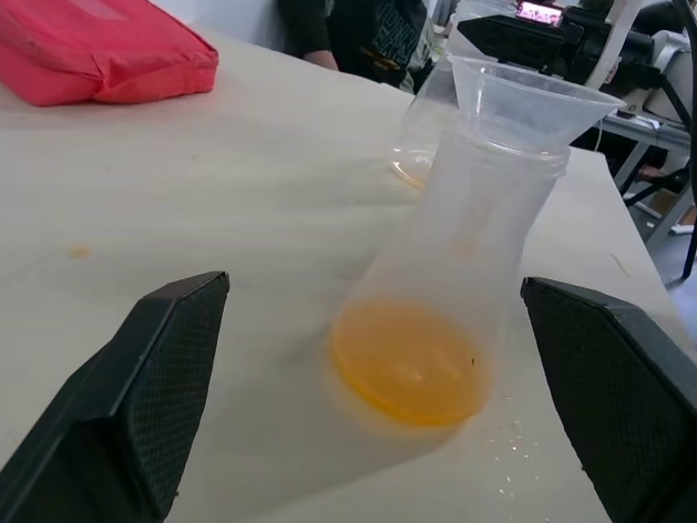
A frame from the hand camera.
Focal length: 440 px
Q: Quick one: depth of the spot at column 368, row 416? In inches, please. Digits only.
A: 7.7
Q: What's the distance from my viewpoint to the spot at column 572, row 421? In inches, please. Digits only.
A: 3.1
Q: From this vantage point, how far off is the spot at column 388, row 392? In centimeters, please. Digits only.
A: 20.4
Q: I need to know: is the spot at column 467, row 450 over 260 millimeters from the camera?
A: nope
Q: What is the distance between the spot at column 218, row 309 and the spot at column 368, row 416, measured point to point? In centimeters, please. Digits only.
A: 12.4
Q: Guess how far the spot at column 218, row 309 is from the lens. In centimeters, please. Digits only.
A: 9.5
